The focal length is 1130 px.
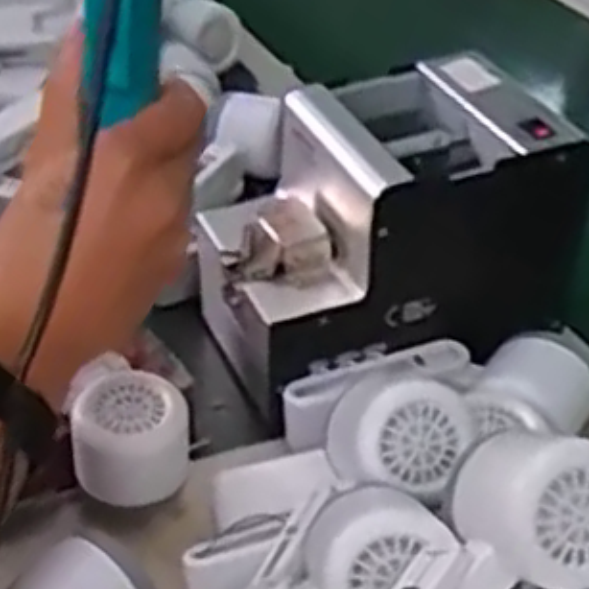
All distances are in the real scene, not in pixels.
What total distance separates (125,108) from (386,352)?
22.6 cm

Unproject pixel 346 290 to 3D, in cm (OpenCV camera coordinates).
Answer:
(2.6, -0.1, 60.4)

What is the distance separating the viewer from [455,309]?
2.019 ft

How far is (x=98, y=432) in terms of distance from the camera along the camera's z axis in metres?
0.53

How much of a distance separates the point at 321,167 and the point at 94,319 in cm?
20.1

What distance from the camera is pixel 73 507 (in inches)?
22.44

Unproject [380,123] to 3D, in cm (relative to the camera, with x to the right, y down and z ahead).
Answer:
(4.6, -9.5, 66.7)

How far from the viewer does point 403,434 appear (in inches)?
19.63

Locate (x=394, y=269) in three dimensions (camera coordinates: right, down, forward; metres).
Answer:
(0.049, -0.012, 0.594)

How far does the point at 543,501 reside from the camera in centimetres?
42.1

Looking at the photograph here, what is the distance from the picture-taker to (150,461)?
53.2cm

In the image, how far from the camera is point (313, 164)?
0.63 meters

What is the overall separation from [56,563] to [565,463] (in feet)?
0.71

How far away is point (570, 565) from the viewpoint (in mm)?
426

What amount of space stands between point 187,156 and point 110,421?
0.436ft

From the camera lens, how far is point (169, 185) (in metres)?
0.48
